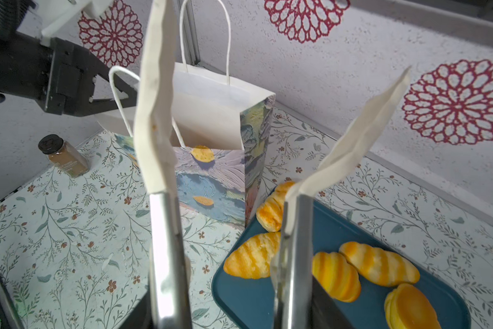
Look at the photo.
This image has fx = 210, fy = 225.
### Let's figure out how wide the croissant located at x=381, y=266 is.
5.7 cm

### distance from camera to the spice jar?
47.1 cm

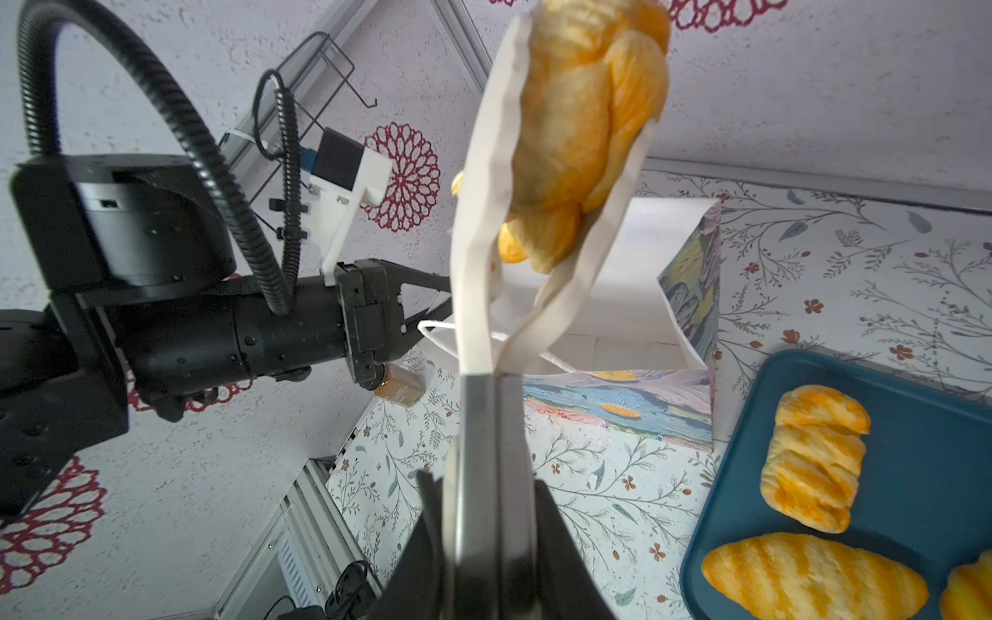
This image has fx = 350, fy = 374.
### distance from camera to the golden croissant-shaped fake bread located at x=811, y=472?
28.9 cm

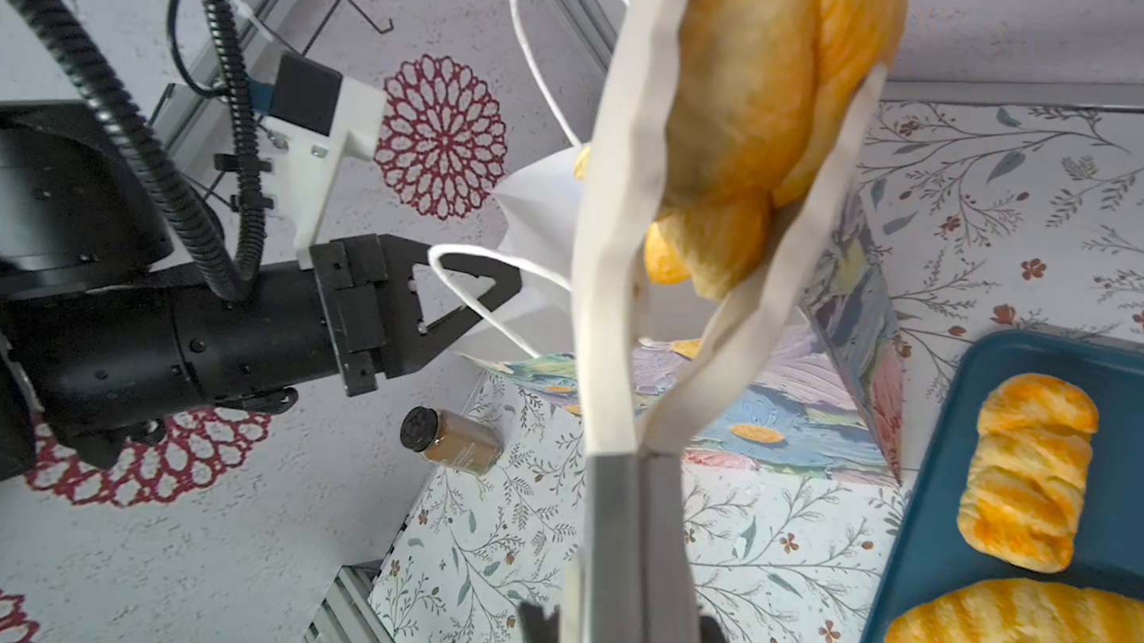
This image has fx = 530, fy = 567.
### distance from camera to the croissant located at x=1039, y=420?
33.1 cm

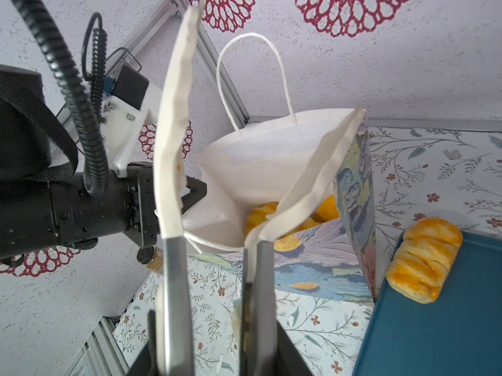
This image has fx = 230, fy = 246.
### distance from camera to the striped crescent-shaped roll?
30.2 cm

